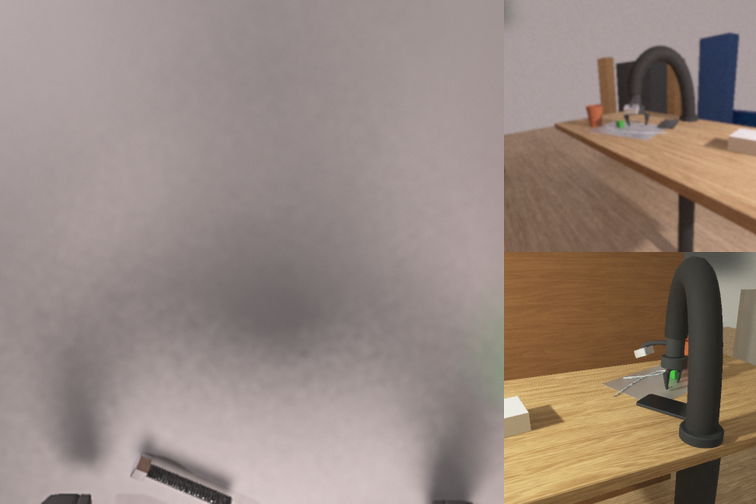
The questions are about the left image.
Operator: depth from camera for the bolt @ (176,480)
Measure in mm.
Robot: It's roughly 104 millimetres from the lens.
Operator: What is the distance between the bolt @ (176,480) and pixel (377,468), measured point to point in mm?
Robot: Straight line: 42 millimetres.
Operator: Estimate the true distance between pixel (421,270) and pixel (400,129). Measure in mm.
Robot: I'd say 25 millimetres.
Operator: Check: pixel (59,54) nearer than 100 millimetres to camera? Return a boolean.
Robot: True
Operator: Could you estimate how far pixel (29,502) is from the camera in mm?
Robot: 112 millimetres.
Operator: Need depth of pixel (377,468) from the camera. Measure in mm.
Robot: It's about 106 millimetres away.
